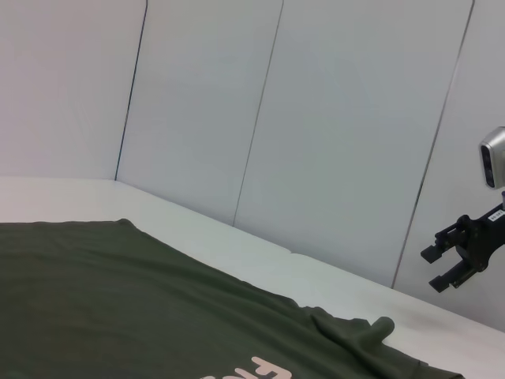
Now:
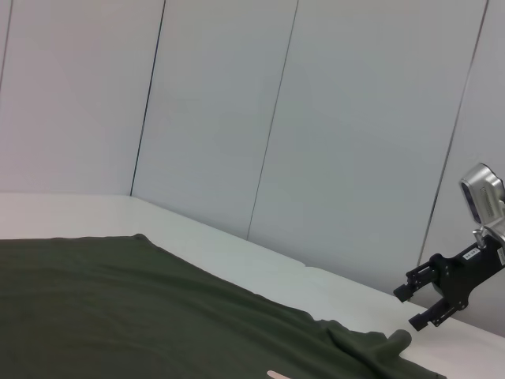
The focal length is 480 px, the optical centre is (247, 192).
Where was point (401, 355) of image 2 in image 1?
[384, 342]
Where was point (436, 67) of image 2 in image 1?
[425, 55]
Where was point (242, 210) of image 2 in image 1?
[228, 196]
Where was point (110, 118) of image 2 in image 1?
[94, 100]
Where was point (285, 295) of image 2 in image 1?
[270, 282]
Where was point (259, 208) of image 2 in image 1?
[245, 195]
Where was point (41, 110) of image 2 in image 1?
[23, 91]
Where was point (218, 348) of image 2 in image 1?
[203, 335]
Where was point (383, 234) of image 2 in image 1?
[368, 221]
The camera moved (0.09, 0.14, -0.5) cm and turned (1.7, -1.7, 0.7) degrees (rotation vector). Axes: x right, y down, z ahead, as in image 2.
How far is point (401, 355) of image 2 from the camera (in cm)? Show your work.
Match in image 1: (384, 342)
Lens distortion: small
Without the rotation = (384, 342) rotated by (-1.7, 1.7, -0.7) degrees = (403, 357)
Disparity in x = 403 − 401 = 2 px, too small to triangulate
Depth ≈ 62.1 cm
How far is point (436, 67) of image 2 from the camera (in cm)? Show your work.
Match in image 1: (425, 55)
Lens distortion: small
Without the rotation = (425, 55) rotated by (-1.7, 1.7, -0.7) degrees = (438, 67)
Disparity in x = 438 − 436 = 2 px, too small to triangulate
Depth ≈ 89.0 cm
